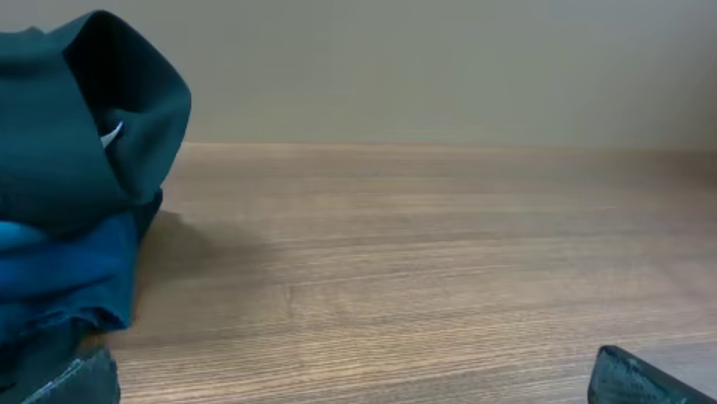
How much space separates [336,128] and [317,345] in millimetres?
362

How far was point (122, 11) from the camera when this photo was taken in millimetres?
504

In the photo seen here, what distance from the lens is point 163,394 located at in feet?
0.944

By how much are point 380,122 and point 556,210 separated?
24.7cm

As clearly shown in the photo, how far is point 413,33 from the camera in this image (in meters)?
0.598

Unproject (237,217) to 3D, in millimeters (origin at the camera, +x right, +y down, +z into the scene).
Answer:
(-115, 15, 464)

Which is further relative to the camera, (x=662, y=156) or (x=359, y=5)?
(x=662, y=156)

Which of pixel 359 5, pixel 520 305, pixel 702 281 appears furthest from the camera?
pixel 359 5

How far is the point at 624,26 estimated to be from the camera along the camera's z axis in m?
0.668

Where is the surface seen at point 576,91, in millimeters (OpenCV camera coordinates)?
(317, -161, 707)

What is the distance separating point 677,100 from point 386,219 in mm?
575

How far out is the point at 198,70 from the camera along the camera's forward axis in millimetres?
557

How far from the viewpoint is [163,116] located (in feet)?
1.011

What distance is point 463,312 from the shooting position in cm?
38.7

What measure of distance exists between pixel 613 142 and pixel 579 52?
186mm

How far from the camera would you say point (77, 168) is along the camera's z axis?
0.245 m

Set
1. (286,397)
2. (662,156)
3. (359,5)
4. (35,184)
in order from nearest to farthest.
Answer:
1. (35,184)
2. (286,397)
3. (359,5)
4. (662,156)

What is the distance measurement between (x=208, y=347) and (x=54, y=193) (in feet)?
0.453

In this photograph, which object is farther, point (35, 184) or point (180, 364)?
point (180, 364)

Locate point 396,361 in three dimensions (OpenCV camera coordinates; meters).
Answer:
(0.026, 0.109, 0.335)

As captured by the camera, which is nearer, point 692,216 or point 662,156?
point 692,216

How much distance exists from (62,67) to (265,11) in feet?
1.010

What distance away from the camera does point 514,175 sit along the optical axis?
636 millimetres
